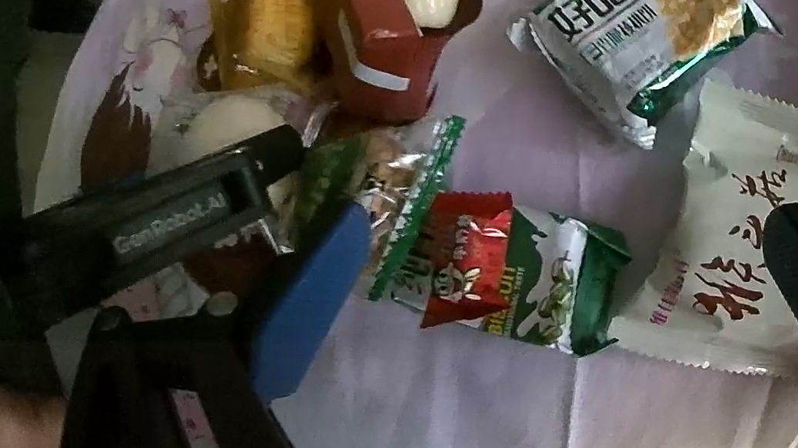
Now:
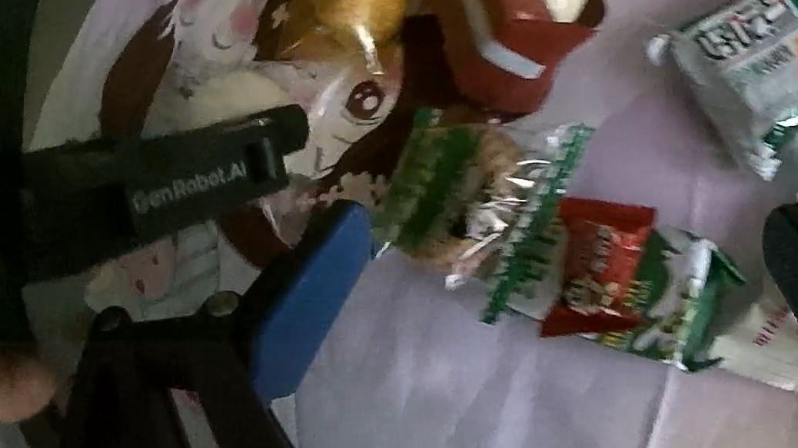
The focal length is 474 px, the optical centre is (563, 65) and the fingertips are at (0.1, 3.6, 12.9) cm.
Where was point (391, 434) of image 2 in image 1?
[347, 434]
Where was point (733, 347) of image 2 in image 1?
[630, 327]
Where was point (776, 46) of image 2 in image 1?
[636, 8]
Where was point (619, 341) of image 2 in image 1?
[502, 328]
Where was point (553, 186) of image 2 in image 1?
[428, 185]
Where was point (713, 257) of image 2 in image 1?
[587, 237]
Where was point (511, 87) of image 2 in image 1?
[390, 99]
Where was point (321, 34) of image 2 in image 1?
[247, 73]
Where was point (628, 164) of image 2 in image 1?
[510, 152]
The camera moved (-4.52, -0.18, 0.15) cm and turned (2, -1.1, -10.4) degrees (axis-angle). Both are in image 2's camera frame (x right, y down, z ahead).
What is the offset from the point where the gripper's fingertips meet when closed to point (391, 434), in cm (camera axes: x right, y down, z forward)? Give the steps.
Match in image 1: (347, 434)
Lens distortion: too large to triangulate
Depth ≈ 12.3 cm
Right of the camera ≈ -6.2 cm
Down from the camera ≈ 13.2 cm
Offset = (right, down, depth) − fingertips = (-6.2, 13.2, 12.3) − (0.1, 3.6, 12.9) = (-6.3, 9.6, -0.6) cm
Between the fingers? no
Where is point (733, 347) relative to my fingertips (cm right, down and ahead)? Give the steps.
Match in image 1: (630, 327)
Lens distortion: too large to triangulate
Depth ≈ 12.1 cm
Right of the camera ≈ 5.2 cm
Down from the camera ≈ 8.7 cm
Offset = (right, down, depth) − fingertips = (5.2, 8.7, 12.1) − (0.1, 3.6, 12.9) = (5.1, 5.1, -0.8) cm
Between the fingers? no
